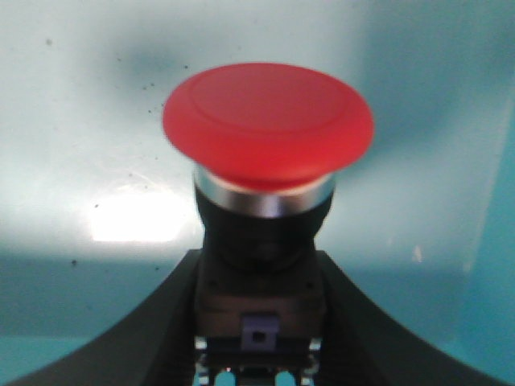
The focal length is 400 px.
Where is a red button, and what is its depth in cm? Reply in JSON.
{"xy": [270, 126], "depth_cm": 7.2}
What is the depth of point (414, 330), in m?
0.19
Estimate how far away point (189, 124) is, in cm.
7.5
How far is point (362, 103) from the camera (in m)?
0.08
